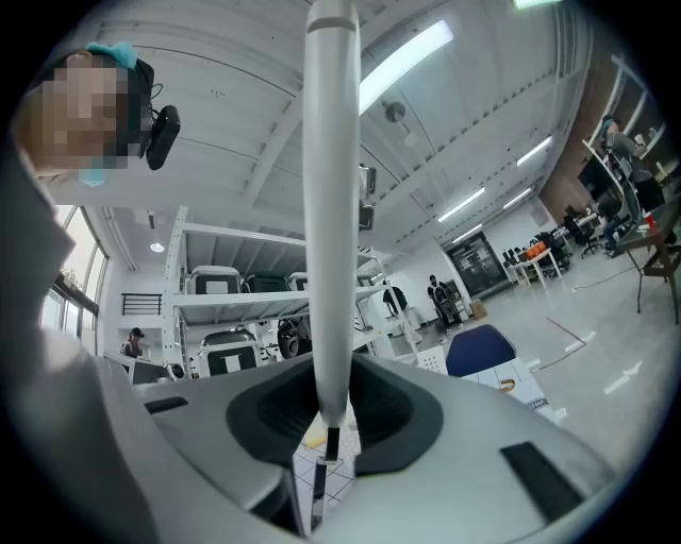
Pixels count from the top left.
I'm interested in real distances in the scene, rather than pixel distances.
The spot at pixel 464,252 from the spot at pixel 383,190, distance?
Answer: approx. 324 centimetres
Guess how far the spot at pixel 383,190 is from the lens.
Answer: approx. 239 centimetres
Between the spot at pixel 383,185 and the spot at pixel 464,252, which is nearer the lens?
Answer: the spot at pixel 383,185
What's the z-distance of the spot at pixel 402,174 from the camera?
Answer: approx. 217 centimetres
